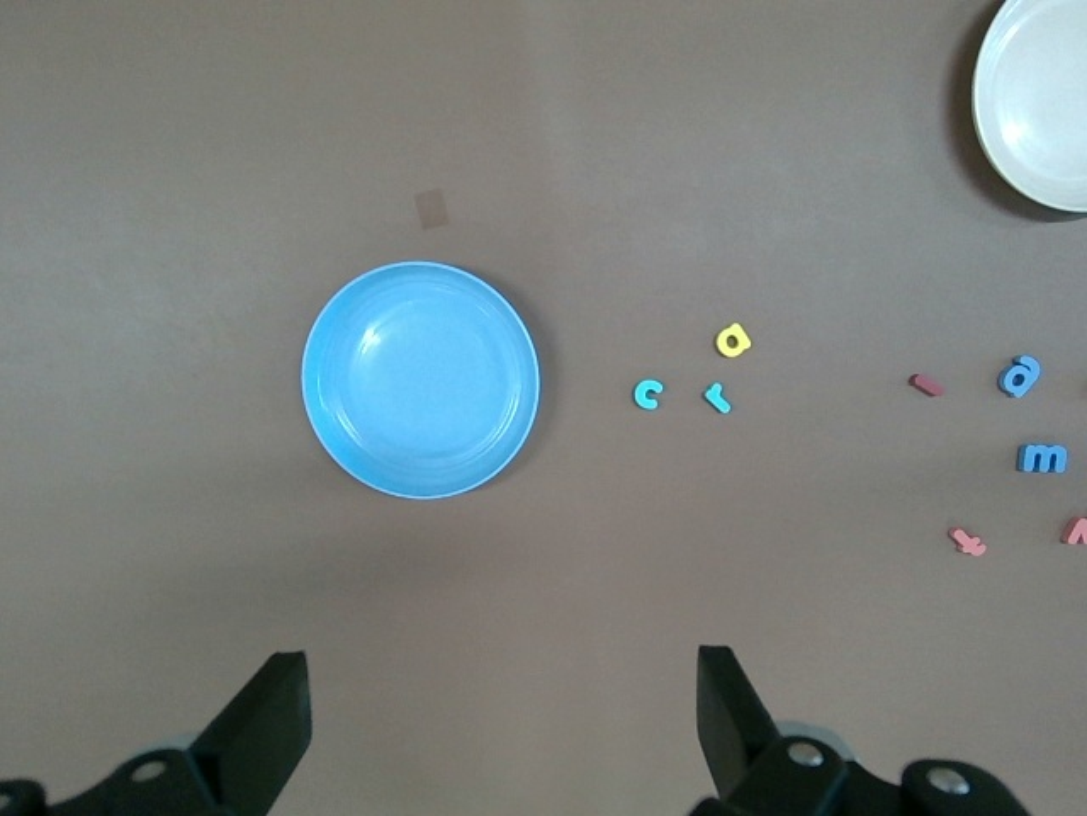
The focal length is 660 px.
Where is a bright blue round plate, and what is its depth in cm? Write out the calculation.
Position in the image: (420, 366)
Endpoints: (303, 379), (539, 379)
Size in pixels = 539 - 303 = 236 px
Real size ≈ 19.6 cm
Distance = focal length * real size / size in pixels = 660 * 19.6 / 236 = 54.8 cm
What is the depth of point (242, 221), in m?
0.551
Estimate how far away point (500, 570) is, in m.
0.594
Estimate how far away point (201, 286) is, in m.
0.559
